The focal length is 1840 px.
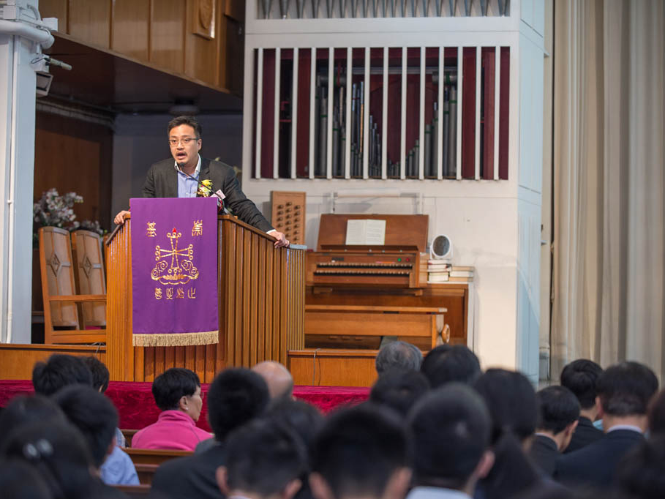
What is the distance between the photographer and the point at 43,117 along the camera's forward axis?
68.3 feet

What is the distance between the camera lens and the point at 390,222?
18488mm

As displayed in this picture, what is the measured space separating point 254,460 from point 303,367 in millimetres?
7920

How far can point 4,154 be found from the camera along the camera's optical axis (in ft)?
44.4

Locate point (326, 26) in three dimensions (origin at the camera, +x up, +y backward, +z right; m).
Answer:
(2.32, -19.15, -0.06)

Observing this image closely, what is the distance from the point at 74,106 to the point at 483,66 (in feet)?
17.2

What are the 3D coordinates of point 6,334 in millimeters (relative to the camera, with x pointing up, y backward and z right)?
(-613, -13346, -2362)

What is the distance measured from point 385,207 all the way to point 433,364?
41.5ft

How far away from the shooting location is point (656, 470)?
336 cm

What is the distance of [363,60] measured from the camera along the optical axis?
19.4 metres

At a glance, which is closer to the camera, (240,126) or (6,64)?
(6,64)

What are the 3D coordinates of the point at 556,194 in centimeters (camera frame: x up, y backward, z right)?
(65, -2205, 268)

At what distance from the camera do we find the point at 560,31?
22065mm

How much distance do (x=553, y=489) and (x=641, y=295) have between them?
60.3 ft

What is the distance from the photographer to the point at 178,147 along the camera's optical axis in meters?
11.1

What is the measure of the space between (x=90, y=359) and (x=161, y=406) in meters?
0.57

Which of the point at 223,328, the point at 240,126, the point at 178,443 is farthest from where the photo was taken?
the point at 240,126

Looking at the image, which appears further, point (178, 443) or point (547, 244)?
point (547, 244)

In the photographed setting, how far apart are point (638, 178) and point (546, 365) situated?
8.37 ft

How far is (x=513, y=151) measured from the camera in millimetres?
18678

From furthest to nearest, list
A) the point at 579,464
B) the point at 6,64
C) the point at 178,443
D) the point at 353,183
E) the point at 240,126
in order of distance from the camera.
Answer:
1. the point at 240,126
2. the point at 353,183
3. the point at 6,64
4. the point at 178,443
5. the point at 579,464

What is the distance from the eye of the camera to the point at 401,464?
3501 mm

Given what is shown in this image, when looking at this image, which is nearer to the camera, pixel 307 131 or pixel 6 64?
pixel 6 64
